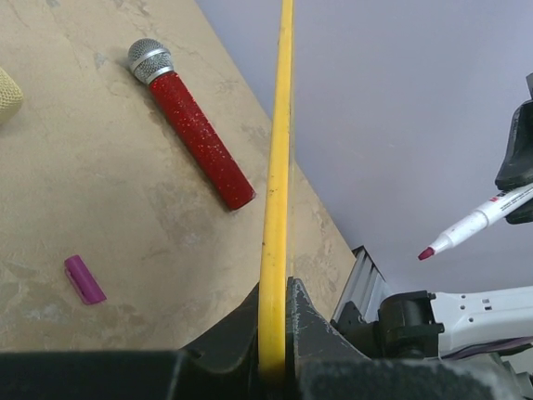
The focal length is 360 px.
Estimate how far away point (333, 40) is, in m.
0.657
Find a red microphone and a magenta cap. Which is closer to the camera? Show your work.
Red microphone: pixel (149, 58), depth ≈ 41.6 cm
Magenta cap: pixel (79, 276), depth ≈ 27.8 cm
Depths: 27.8 < 41.6
Closer to the camera: magenta cap
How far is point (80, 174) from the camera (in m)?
0.325
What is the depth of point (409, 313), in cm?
47.5
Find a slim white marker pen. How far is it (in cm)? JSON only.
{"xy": [504, 203], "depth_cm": 15.9}
